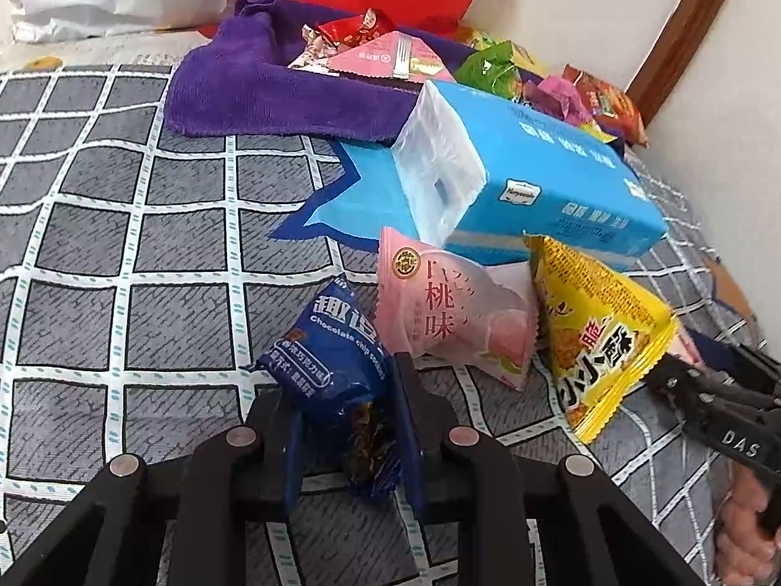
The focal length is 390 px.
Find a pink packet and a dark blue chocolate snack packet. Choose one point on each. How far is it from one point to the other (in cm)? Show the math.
Pink packet: at (449, 306), depth ≈ 13.1 cm
Dark blue chocolate snack packet: at (330, 360), depth ≈ 9.4 cm
Gap across the image ≈ 4.1 cm
Depth gap = 13.1 − 9.4 = 3.7 cm
Distance = √(gap across the image² + depth gap²) = √(4.1² + 3.7²) = 5.5 cm
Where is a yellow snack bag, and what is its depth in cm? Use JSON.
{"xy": [609, 329], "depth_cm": 12.2}
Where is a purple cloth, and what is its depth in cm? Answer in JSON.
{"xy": [232, 85], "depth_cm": 18.1}
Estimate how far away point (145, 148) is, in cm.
16.9
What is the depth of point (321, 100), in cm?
19.5
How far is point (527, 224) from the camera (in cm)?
15.9
